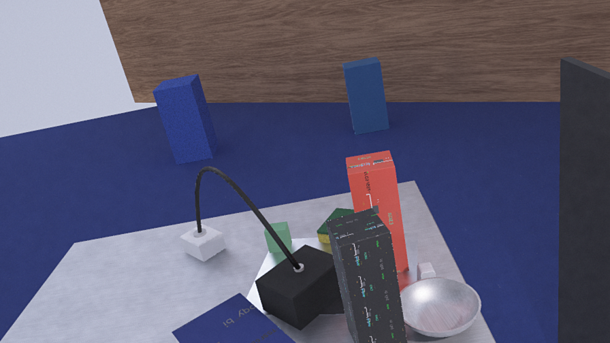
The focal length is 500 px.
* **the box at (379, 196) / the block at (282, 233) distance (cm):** 26
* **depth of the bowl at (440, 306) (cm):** 77
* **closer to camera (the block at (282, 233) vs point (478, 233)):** block at (282, 233)
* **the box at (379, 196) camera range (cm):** 81
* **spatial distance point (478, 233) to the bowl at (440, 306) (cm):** 144
